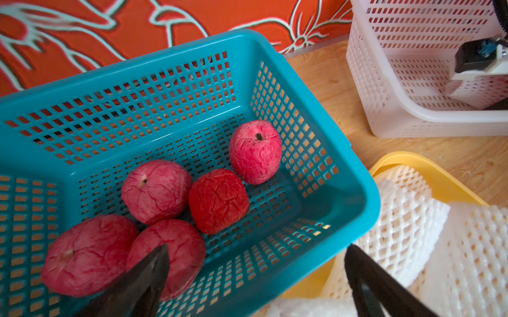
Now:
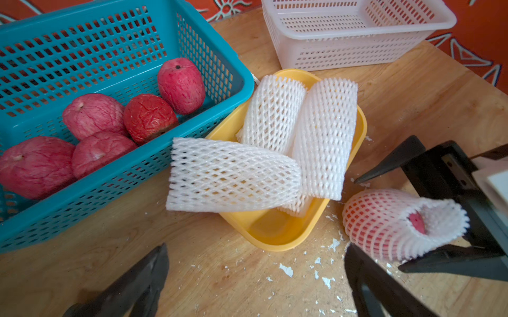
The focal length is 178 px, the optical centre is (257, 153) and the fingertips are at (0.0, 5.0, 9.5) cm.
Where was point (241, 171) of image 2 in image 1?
out of view
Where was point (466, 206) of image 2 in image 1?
out of view
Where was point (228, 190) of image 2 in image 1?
out of view
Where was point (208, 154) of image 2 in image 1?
out of view
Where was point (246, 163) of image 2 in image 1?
out of view
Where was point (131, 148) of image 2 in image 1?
[199, 258]
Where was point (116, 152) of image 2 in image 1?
[181, 266]
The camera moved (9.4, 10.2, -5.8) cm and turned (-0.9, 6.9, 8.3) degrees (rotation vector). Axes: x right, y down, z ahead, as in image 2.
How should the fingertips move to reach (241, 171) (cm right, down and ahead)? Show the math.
Same point in image 1: out of view, so can't triangulate
Estimated depth ~ 17.6 cm
Right of the camera = (x - centre x) * depth / focal length = (241 - 257) * 17.6 / 178 = -1.6 cm
Down from the camera = (y - centre y) * depth / focal length = (171 - 153) * 17.6 / 178 = 1.8 cm
Offset = (right, down, depth) - fingertips = (-1.6, 1.8, 17.6) - (0.0, 5.0, 9.5) = (-1.6, -3.2, 8.1) cm
Between the fingers? no
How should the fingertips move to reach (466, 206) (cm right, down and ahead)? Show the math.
Same point in image 1: out of view, so can't triangulate
Estimated depth ~ 18.8 cm
Right of the camera ~ 22.2 cm
Down from the camera ~ 5.4 cm
Offset = (right, down, depth) - fingertips = (22.2, 5.4, 18.8) - (0.0, 5.0, 9.5) = (22.2, 0.4, 9.3) cm
Between the fingers? no
